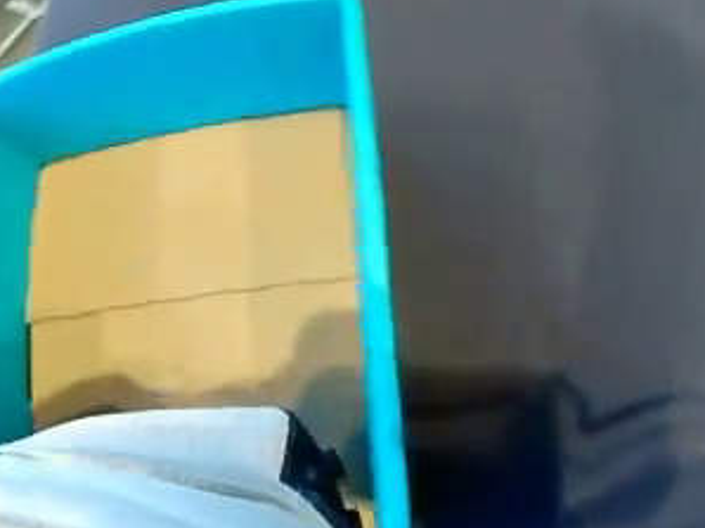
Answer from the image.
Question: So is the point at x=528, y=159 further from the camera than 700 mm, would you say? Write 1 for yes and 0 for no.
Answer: 0

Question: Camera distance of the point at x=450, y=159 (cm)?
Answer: 39.4 cm

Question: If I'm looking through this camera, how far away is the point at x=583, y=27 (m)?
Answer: 0.436 m

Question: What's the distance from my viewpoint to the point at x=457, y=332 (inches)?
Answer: 14.2 in

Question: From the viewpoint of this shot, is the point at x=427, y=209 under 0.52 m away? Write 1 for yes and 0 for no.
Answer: 1

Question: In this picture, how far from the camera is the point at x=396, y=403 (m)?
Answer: 0.212 m

